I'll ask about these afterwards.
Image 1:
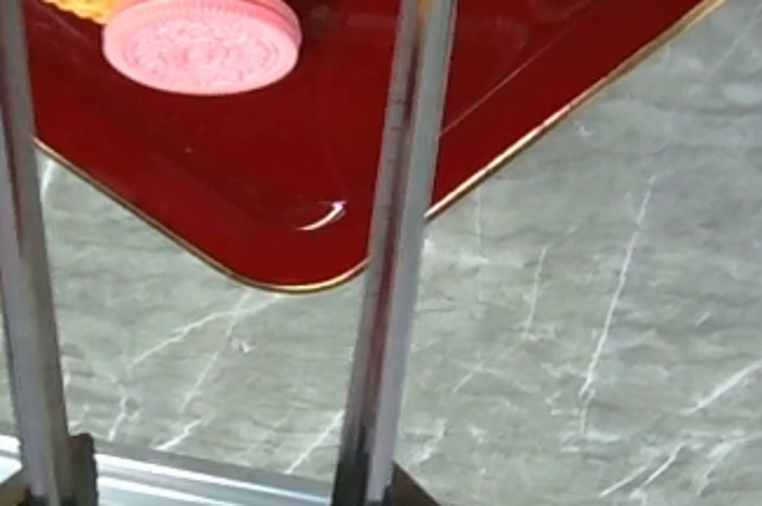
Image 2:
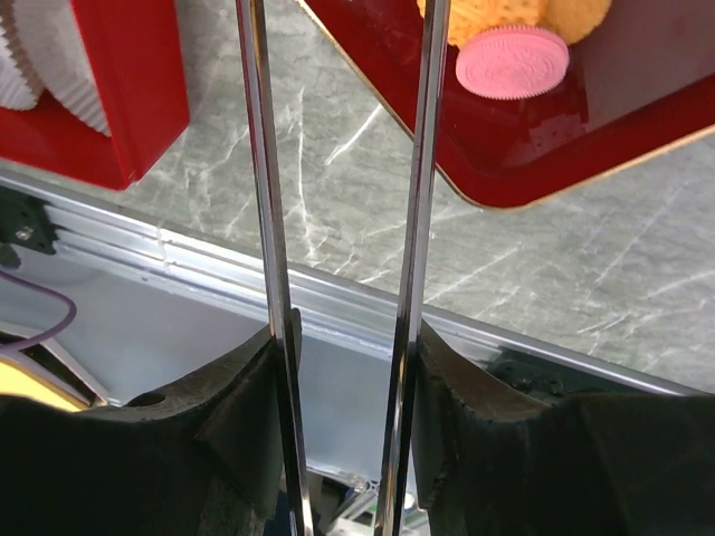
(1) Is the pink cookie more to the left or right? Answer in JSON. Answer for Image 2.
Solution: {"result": "right"}
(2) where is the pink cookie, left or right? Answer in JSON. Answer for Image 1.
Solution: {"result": "left"}
